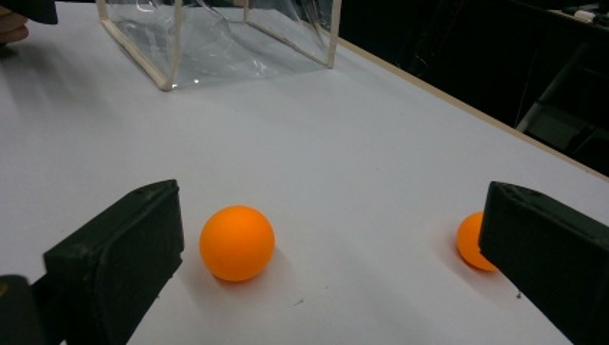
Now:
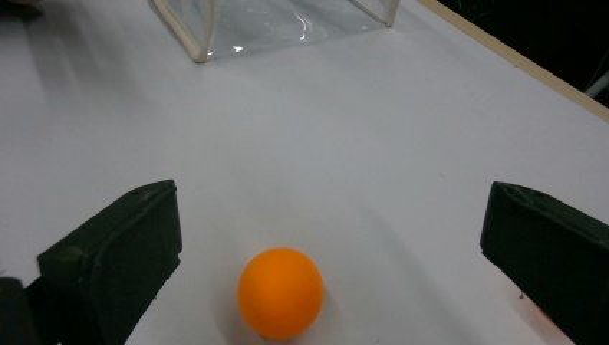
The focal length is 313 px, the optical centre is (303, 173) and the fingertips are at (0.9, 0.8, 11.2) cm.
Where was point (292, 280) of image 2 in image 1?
[248, 226]
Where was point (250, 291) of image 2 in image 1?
[211, 237]
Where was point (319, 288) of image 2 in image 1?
[271, 237]
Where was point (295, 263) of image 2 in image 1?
[251, 216]
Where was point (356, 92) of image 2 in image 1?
[304, 113]
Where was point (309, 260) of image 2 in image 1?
[263, 216]
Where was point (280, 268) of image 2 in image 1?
[237, 217]
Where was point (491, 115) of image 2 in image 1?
[419, 130]
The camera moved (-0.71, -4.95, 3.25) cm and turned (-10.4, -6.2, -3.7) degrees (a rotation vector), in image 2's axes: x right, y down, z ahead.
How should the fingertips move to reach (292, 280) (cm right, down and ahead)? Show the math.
In image 1: (248, 226)
Lens distortion: small
With the camera's turn undone = (248, 226) rotated by (10.4, 6.2, 3.7) degrees = (282, 166)
Shift in y = 166 − 280 = -114 px
Pixels from centre = 166 − 173 = -7 px
Depth = (focal length × move down − pixels from centre × move ahead) ÷ shift = (313 × (-4.95) − (-7) × 3.25) ÷ (-114) = (-1549.35 − (-22.75)) ÷ (-114) = -1526.6 ÷ (-114) = 13.4 cm
Right of the camera = (x − centre x) × depth ÷ focal length = (292 − 303) × 13.4 ÷ 313 = -0.5 cm
Down from the camera = (y − centre y) × depth ÷ focal length = (280 − 173) × 13.4 ÷ 313 = 4.6 cm
From the fingertips = (right, down, depth) − fingertips = (-0.5, 4.6, 13.4) − (0.9, 0.8, 11.2) = (-1.4, 3.8, 2.2) cm
Would the fingertips close on that exact spot? no
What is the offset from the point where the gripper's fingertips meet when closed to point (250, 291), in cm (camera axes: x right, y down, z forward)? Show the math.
In image 1: (211, 237)
Lens distortion: small
With the camera's turn undone = (211, 237) rotated by (10.4, 6.2, 3.7) degrees = (246, 174)
Shift in y = 174 − 291 = -117 px
Pixels from centre = 174 − 173 = 1 px
Depth = (focal length × move down − pixels from centre × move ahead) ÷ shift = (313 × (-4.95) − 1 × 3.25) ÷ (-117) = (-1549.35 − 3.25) ÷ (-117) = -1552.6 ÷ (-117) = 13.3 cm
Right of the camera = (x − centre x) × depth ÷ focal length = (250 − 303) × 13.3 ÷ 313 = -2.3 cm
Down from the camera = (y − centre y) × depth ÷ focal length = (291 − 173) × 13.3 ÷ 313 = 5.0 cm
From the fingertips = (right, down, depth) − fingertips = (-2.3, 5.0, 13.3) − (0.9, 0.8, 11.2) = (-3.2, 4.2, 2.1) cm
Would the fingertips close on that exact spot? no
